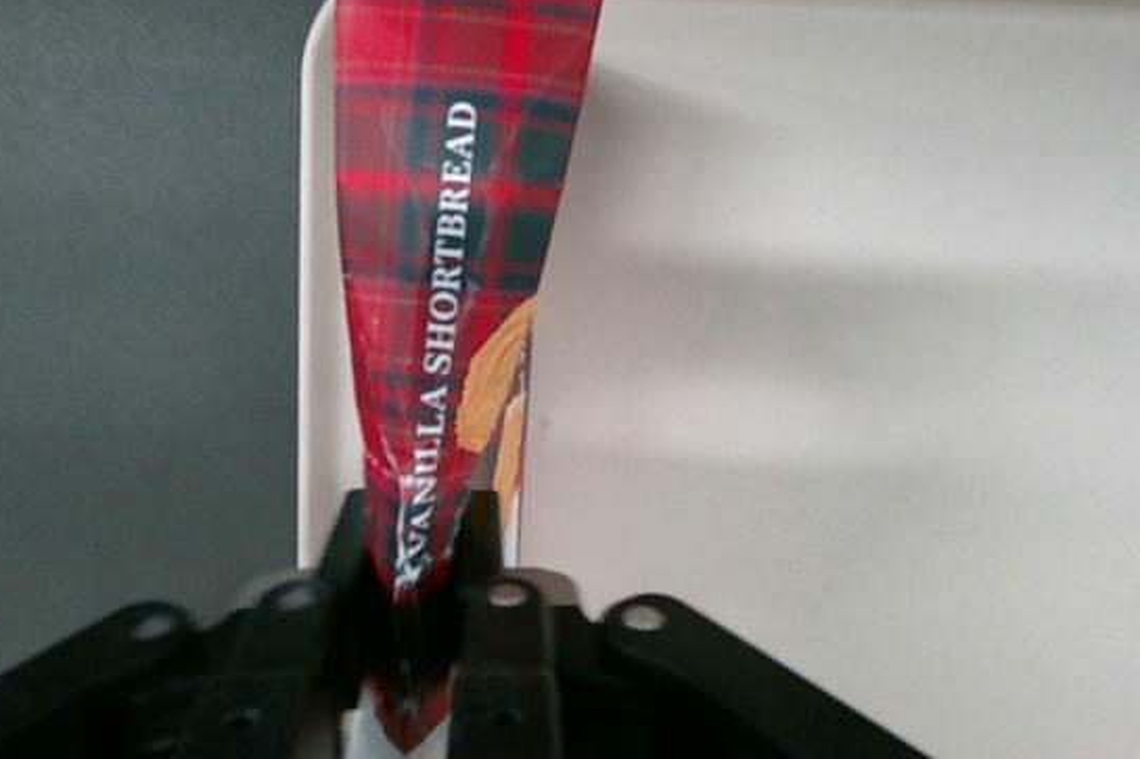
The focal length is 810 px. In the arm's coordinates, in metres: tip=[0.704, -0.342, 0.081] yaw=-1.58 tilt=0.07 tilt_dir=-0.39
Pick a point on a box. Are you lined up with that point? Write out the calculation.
Box: pixel (450, 237)
Spot straight below the gripper: (416, 527)
Offset right in the image ~ 0.007 m
Offset up in the image ~ 0.061 m
Image right, in the arm's axes = (cos(yaw), sin(yaw)) = (cos(-1.58), sin(-1.58)) = (-0.009, -1.000)
Image up, in the arm's axes = (-sin(yaw), cos(yaw)) = (1.000, -0.009)
Move = offset right * image right + offset up * image up = 0.007 * (-0.009, -1.000) + 0.061 * (1.000, -0.009) = (0.061, -0.008) m
New position = tip + move = (0.704, -0.342) + (0.061, -0.008) = (0.765, -0.350) m
Distance to move = sqrt(0.061**2 + (-0.008)**2) = 0.062 m
Lined up (within 0.02 m)? 0.062 >= 0.02, so no
